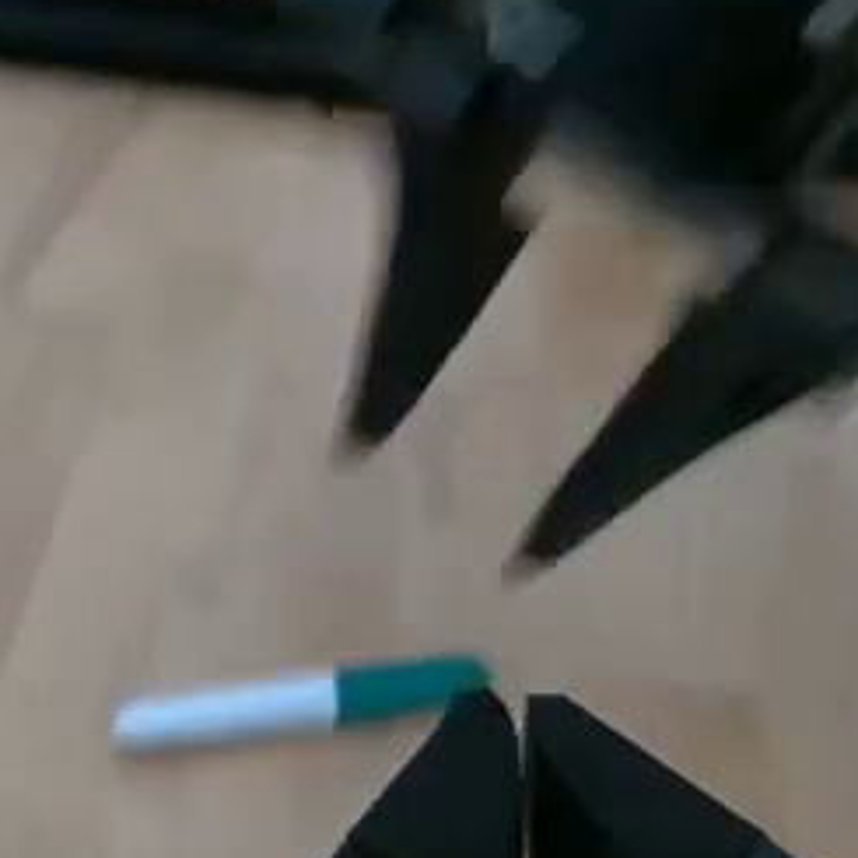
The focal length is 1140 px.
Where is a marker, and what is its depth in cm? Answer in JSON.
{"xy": [306, 709], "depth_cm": 27.1}
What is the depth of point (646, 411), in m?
0.23
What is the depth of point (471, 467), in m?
0.34
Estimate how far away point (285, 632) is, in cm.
29.2
